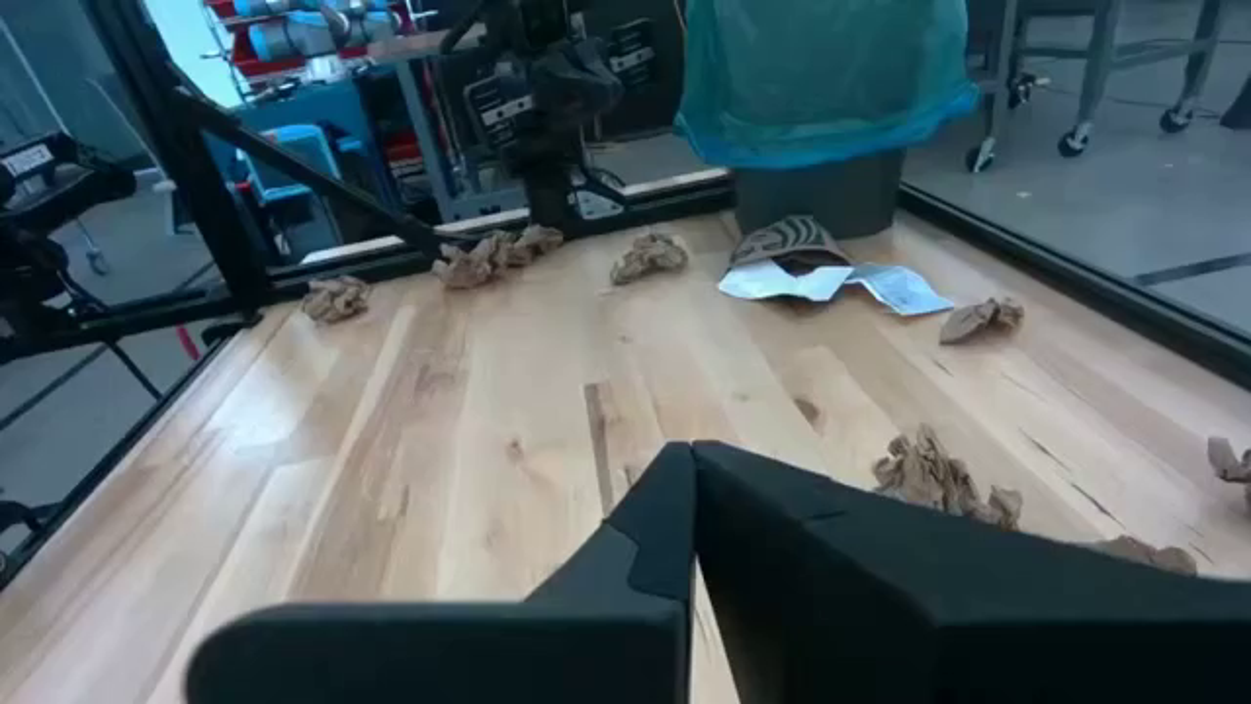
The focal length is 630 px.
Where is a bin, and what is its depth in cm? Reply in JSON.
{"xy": [818, 190], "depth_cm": 58.8}
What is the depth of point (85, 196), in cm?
69.0
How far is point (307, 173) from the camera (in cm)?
67.0
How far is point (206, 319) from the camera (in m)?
0.73
